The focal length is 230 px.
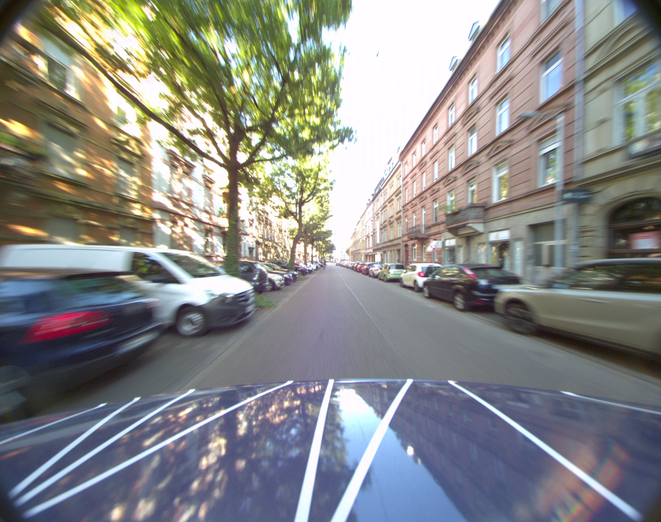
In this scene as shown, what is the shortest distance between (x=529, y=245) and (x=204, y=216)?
21.8 metres

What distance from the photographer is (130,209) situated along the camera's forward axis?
12.1m

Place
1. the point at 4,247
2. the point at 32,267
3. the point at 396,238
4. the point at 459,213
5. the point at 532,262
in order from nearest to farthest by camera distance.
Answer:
the point at 32,267 < the point at 4,247 < the point at 532,262 < the point at 459,213 < the point at 396,238

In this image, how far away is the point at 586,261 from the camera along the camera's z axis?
8.63m

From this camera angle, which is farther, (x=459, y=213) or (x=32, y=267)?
(x=459, y=213)

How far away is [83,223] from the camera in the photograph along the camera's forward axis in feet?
32.1

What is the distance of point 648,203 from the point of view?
7.23m

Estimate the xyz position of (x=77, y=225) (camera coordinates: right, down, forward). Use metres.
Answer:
(-10.54, -1.55, 9.61)

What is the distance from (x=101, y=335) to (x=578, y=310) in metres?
6.80

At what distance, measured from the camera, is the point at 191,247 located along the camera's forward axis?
56.0 ft

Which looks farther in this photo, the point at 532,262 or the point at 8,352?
the point at 532,262

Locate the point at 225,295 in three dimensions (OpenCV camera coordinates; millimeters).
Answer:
(-2294, 679, 5020)

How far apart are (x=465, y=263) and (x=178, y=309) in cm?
1716

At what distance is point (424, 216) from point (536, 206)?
13919mm

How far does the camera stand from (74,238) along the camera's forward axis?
31.5ft

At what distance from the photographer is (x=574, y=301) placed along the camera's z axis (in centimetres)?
395

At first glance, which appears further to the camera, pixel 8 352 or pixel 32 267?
pixel 32 267

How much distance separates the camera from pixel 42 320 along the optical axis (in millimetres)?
2275

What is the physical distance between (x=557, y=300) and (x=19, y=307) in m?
7.39

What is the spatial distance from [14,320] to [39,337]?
0.31 meters

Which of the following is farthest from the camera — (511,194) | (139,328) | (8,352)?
(511,194)

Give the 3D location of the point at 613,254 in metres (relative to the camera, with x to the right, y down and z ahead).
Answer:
(9.86, -0.31, 8.12)

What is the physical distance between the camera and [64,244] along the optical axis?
30.4 feet
